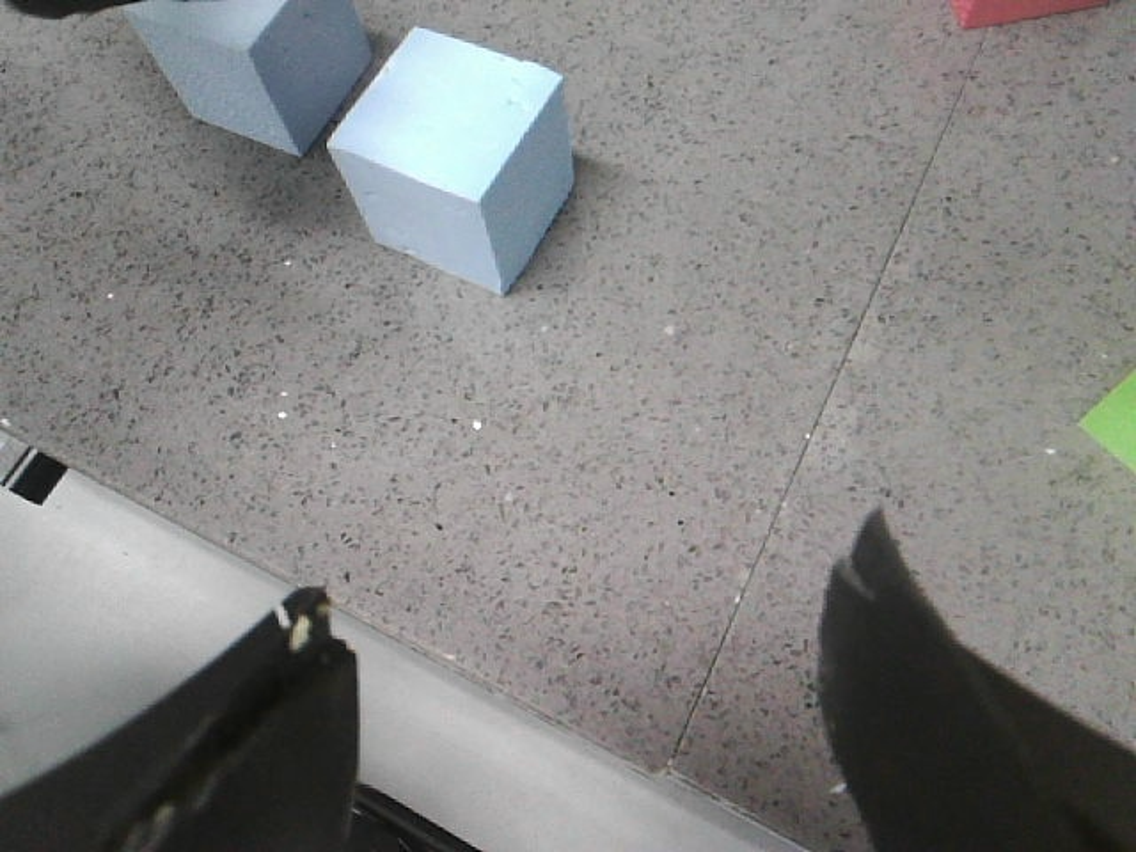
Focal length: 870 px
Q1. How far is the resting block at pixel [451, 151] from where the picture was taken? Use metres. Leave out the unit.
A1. 0.294

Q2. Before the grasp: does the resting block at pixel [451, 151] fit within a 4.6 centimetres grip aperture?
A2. Nope

